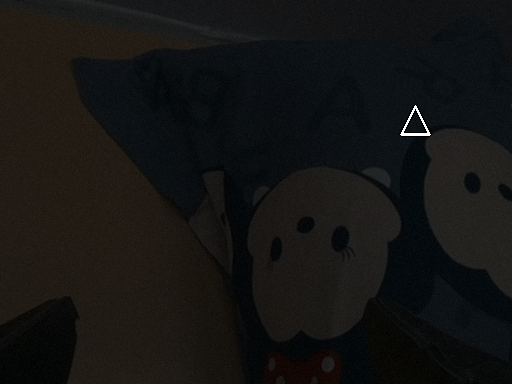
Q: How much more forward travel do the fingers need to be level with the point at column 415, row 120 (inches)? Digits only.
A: 10.3
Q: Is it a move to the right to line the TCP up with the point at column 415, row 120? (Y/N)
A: Y
